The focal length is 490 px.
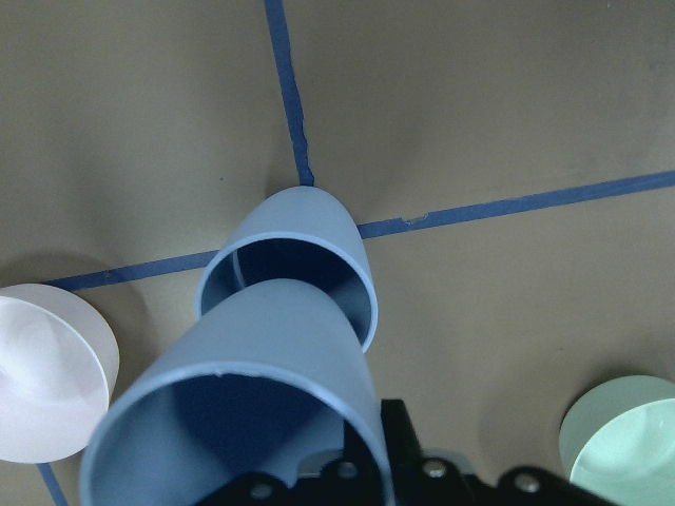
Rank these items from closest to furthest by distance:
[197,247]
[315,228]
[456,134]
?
1. [315,228]
2. [456,134]
3. [197,247]

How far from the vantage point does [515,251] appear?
0.314 m

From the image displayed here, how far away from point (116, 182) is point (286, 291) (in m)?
0.166

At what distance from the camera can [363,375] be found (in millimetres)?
164

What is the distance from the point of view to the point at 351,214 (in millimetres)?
306

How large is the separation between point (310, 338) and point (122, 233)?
0.669ft

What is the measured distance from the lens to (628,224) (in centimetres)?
30.8

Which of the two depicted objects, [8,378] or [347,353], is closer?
[347,353]

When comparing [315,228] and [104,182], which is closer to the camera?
[315,228]

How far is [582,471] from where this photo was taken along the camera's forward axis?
363 mm

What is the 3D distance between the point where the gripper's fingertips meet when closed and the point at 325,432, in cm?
4.2

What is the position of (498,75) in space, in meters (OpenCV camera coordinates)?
(0.091, -0.102, 0.278)

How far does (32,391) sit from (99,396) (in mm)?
49

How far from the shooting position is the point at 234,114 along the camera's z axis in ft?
0.936

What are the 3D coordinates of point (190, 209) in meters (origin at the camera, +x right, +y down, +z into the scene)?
(-0.092, -0.028, 0.304)

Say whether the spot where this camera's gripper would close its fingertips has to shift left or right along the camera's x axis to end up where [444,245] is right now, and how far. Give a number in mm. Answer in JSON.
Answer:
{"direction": "right", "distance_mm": 55}

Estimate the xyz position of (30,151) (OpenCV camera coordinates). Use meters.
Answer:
(-0.185, -0.062, 0.292)

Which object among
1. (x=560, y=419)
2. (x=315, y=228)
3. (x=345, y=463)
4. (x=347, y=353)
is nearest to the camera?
(x=345, y=463)

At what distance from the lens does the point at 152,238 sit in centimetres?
31.1

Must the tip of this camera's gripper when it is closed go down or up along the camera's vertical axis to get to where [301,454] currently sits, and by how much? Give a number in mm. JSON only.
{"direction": "down", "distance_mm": 21}

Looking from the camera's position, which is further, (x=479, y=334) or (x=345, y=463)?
(x=479, y=334)

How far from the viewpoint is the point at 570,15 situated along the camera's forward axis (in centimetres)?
26.8

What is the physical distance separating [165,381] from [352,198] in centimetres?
19.4

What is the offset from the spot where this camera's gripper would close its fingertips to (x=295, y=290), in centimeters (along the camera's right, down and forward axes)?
(-3.0, -4.3, 3.8)

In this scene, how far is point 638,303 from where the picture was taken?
1.073 feet

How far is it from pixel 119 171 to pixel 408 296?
197 mm

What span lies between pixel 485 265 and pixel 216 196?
176mm
